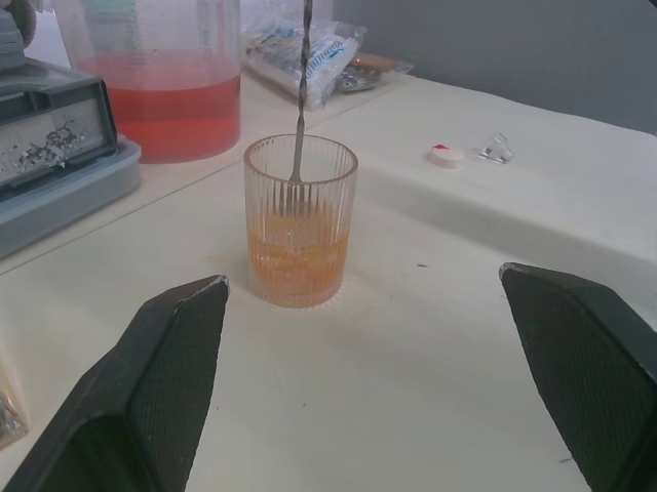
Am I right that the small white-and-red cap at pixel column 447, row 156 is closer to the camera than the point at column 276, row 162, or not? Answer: nope
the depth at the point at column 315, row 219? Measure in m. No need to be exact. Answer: Roughly 0.23 meters.
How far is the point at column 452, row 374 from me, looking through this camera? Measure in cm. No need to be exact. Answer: 23 centimeters.
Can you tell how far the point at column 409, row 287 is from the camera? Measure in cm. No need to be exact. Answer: 29 centimeters or so.
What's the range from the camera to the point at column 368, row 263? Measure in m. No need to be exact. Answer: Approximately 0.31 meters.
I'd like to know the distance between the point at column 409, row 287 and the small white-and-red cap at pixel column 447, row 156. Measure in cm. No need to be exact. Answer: It's about 23 centimeters.
